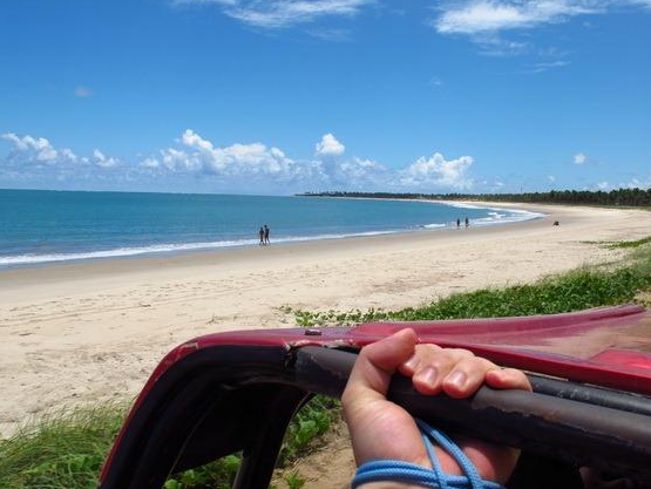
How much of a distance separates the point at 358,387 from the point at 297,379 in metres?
0.26

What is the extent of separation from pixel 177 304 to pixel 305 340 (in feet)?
38.6

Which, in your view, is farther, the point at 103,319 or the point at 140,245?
the point at 140,245

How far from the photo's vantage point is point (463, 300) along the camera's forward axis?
957cm

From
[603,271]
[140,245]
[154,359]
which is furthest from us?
[140,245]

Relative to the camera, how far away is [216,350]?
154 cm

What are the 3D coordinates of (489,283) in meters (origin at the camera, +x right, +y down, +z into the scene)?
(4.02, 0.95, 15.13)

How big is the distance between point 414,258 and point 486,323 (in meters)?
21.1

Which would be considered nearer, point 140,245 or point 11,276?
point 11,276

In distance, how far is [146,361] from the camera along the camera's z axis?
7.90 metres

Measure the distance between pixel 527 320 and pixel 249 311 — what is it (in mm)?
9406

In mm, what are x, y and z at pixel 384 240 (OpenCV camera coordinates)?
(3604, -211, 38132)

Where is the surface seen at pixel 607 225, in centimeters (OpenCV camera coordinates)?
(2637, -175, 5783)

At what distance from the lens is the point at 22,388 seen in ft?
22.4

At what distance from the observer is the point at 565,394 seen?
41.7 inches

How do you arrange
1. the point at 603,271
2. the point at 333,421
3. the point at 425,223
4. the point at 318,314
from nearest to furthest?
the point at 333,421 → the point at 318,314 → the point at 603,271 → the point at 425,223

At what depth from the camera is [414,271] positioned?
18355 millimetres

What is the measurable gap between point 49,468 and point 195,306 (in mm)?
8862

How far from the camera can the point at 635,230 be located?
48.7 meters

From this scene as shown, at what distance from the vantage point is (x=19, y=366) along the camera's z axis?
7.87 m

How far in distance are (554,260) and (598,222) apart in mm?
50627

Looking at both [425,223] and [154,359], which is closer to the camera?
[154,359]

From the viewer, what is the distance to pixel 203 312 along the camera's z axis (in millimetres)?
11603
